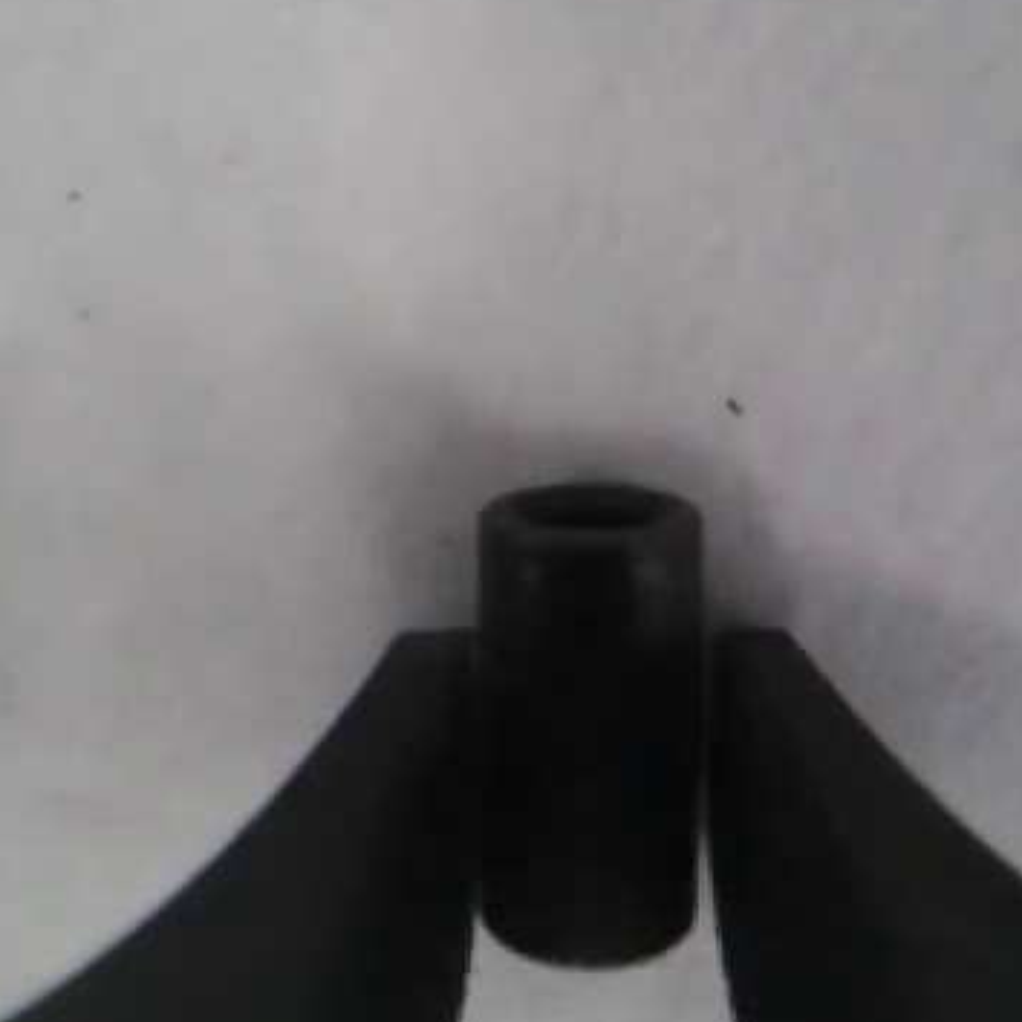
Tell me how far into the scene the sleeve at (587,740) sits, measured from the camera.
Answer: 10.3 cm or so.
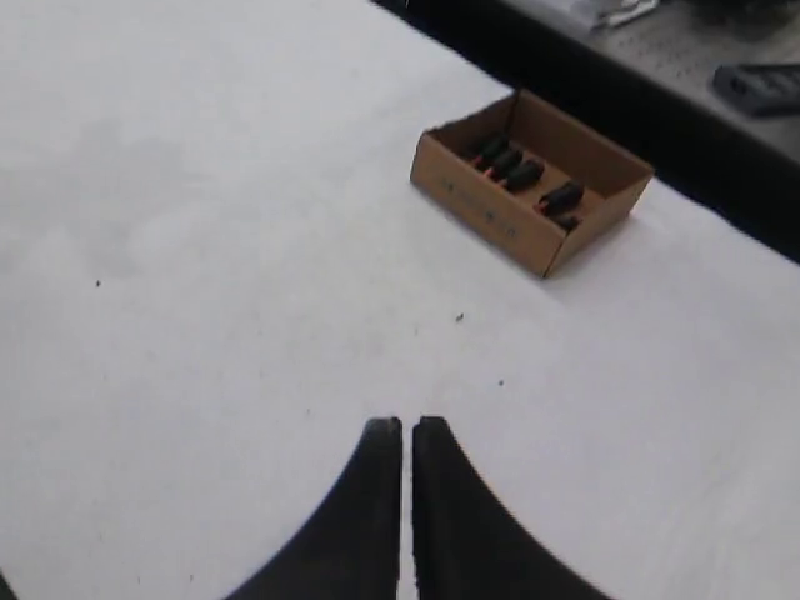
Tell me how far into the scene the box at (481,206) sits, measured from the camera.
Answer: 48.2 cm or so.
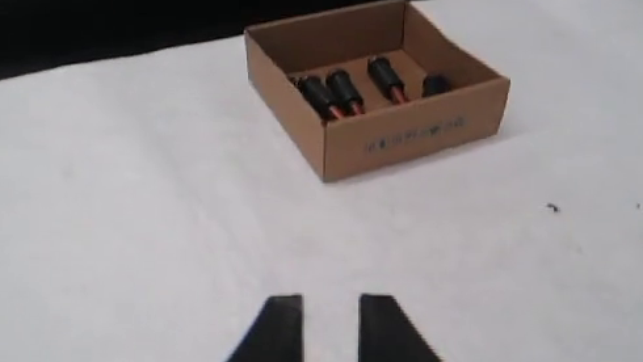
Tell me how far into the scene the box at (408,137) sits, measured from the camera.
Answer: 44.8 cm or so.
